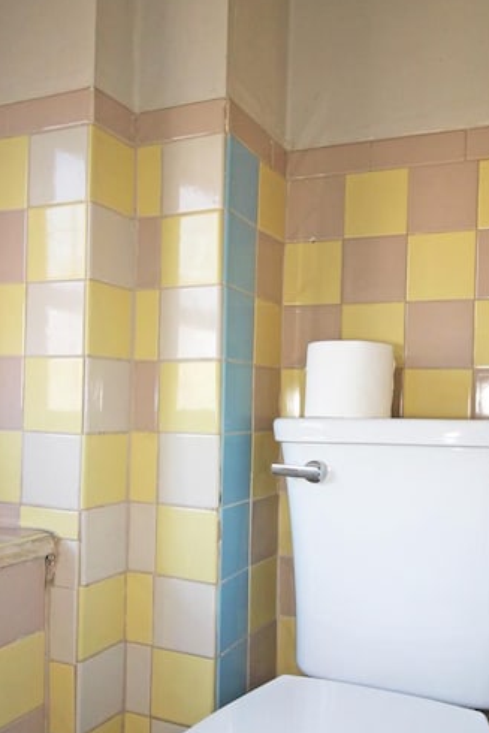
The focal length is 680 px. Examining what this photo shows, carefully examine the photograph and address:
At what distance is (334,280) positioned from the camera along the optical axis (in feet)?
4.22

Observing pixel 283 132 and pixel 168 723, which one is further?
pixel 283 132

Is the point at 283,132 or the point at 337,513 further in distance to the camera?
the point at 283,132

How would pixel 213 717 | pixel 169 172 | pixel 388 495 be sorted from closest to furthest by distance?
pixel 213 717 < pixel 388 495 < pixel 169 172

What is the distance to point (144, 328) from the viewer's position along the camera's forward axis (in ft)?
3.87

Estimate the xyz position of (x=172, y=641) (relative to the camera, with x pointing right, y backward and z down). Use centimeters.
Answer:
(-12, -110, 46)

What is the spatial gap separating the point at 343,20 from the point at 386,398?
2.41 ft

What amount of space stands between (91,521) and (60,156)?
586mm

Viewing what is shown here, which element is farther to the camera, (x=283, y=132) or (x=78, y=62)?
(x=283, y=132)

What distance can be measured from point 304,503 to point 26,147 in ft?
2.43

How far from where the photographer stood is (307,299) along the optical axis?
1.31 metres

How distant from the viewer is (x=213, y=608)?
3.51ft

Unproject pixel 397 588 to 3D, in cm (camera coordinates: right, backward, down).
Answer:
(23, -99, 34)

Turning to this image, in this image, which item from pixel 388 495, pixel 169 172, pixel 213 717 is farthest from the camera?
pixel 169 172

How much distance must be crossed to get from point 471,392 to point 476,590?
36cm

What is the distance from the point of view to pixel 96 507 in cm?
109

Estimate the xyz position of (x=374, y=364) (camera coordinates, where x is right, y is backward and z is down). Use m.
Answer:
(0.22, -1.12, 0.00)

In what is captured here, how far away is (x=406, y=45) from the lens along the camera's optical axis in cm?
128

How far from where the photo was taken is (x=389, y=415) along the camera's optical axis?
1179mm

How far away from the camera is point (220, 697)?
1073mm

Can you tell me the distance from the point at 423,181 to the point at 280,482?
61cm

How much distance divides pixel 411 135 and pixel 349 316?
1.11ft

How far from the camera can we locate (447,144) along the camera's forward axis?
122 cm
